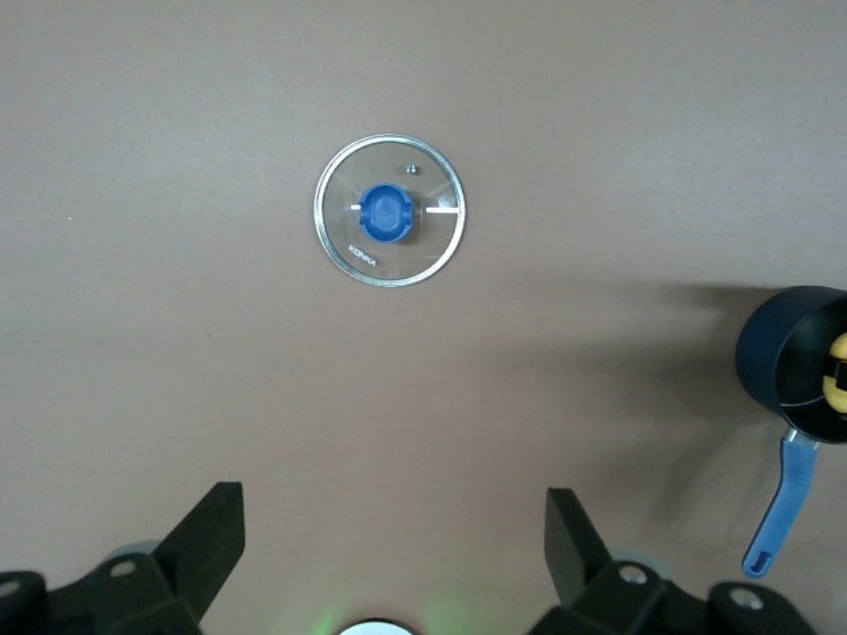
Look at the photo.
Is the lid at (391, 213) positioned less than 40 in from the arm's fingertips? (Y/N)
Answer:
Y
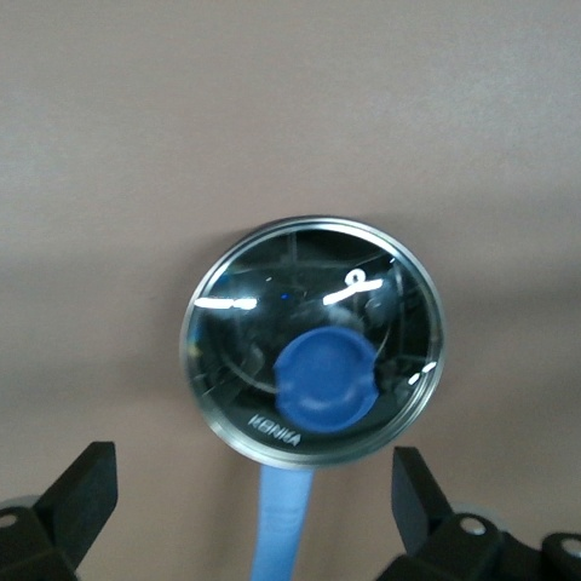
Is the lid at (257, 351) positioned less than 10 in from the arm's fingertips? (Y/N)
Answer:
Y
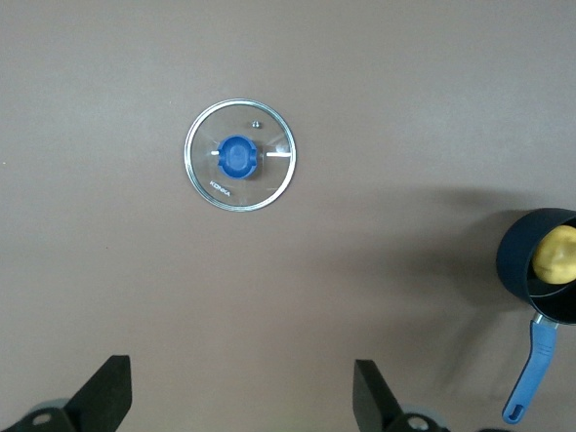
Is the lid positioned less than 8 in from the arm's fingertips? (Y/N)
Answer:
N
